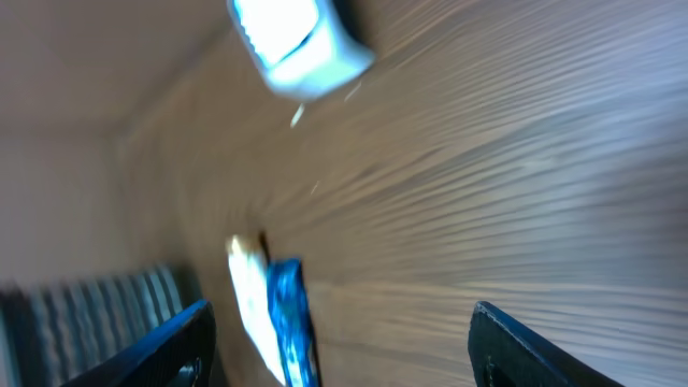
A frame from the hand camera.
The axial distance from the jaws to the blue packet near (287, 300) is 27.8 cm.
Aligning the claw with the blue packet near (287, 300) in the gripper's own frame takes 7.1 cm left and 24.2 cm down.
